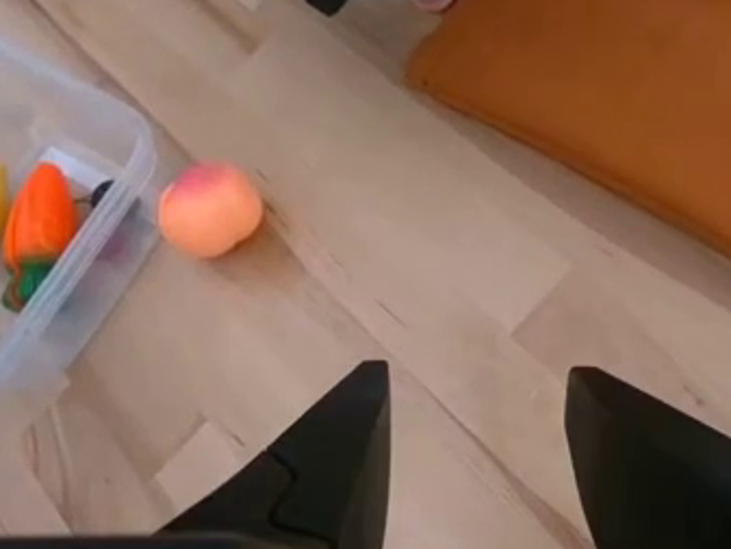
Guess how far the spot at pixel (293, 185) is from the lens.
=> 40.8cm.
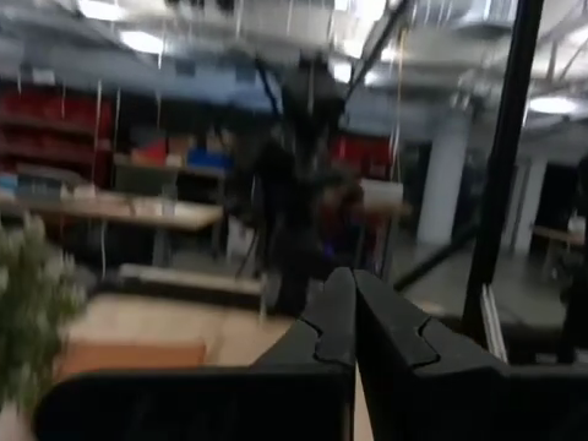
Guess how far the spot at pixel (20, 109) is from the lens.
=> 491.4cm.
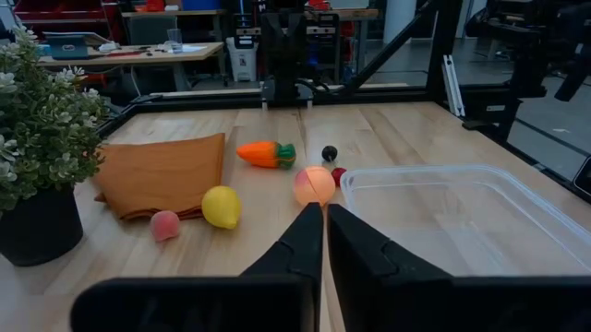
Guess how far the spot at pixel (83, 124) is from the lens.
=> 26.6cm.
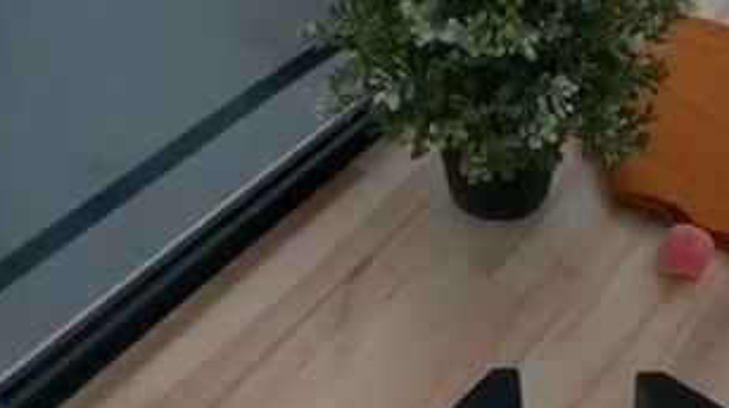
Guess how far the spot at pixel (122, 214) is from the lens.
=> 182.1cm.
